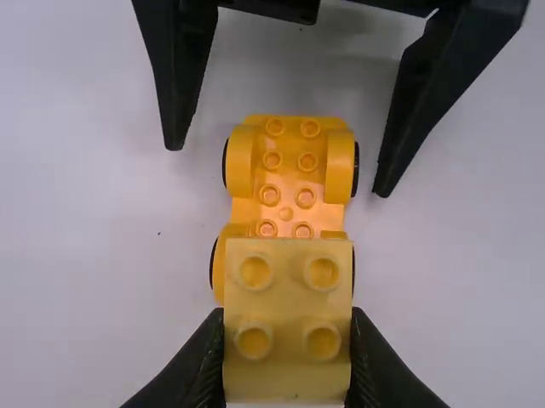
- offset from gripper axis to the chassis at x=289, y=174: 0 centimeters to the right / 2 centimeters up.
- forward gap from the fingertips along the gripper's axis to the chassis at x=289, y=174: 7 centimeters.
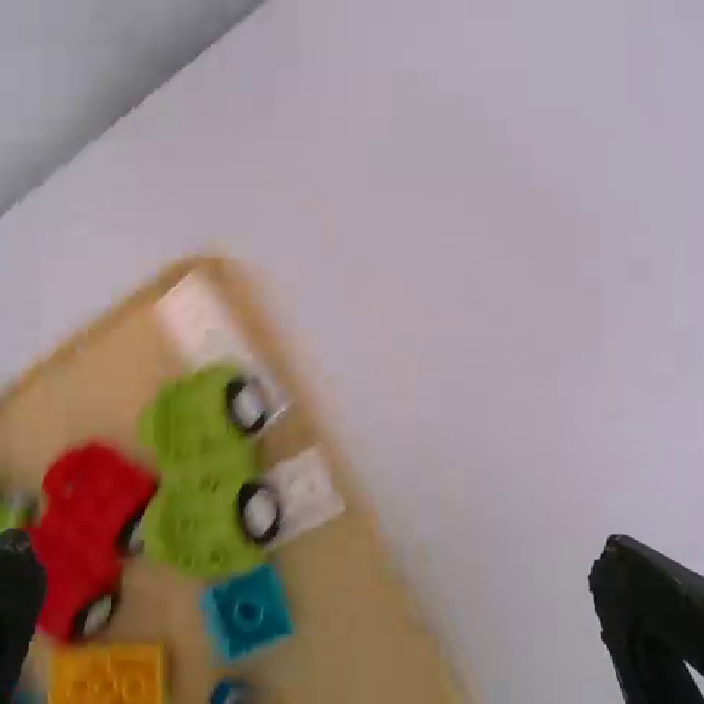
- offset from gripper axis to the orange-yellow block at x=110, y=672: 9 centimeters to the left / 18 centimeters down.
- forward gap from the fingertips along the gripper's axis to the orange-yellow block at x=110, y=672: 10 centimeters.
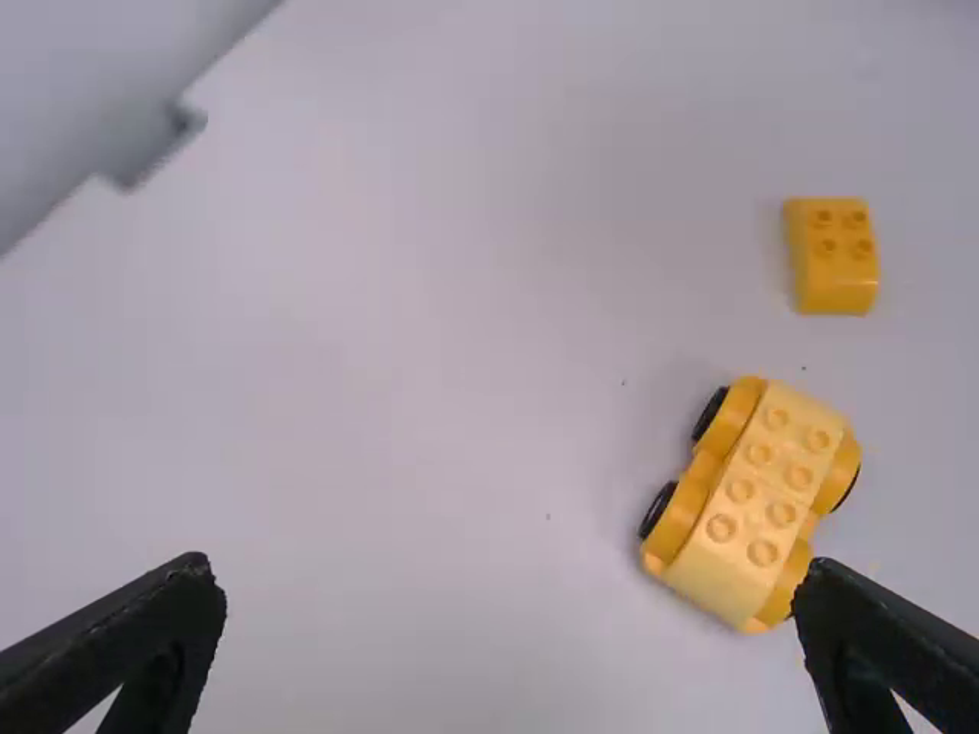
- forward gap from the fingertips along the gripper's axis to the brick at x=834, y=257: 20 centimeters.
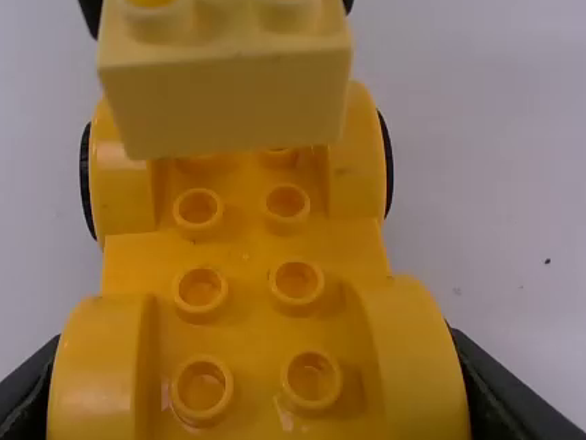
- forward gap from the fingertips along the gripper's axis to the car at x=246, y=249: 1 centimeter.
